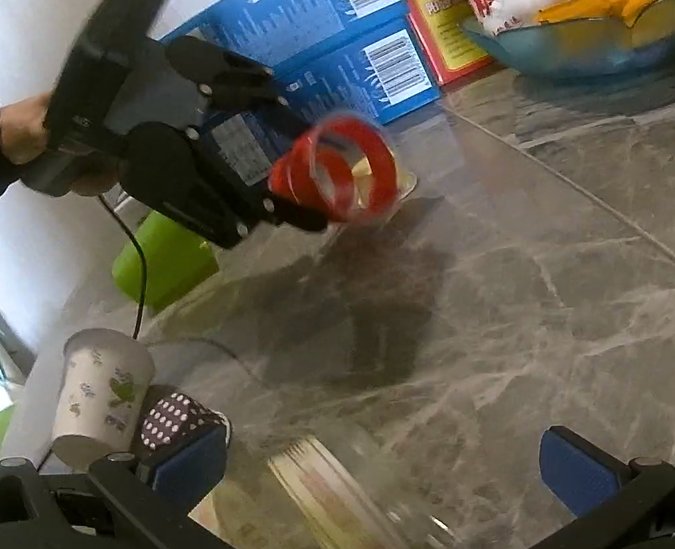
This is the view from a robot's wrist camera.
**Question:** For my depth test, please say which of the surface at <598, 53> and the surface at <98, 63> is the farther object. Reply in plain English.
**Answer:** The more distant is the surface at <598, 53>.

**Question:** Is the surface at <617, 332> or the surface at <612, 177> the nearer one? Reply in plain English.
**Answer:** The surface at <617, 332> is nearer.

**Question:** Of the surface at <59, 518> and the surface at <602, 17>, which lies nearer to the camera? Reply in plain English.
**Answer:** Looks like the surface at <59, 518>.

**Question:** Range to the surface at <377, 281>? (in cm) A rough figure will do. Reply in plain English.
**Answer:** 30 centimetres, roughly.

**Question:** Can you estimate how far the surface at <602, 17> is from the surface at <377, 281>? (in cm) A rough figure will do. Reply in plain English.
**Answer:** roughly 24 centimetres

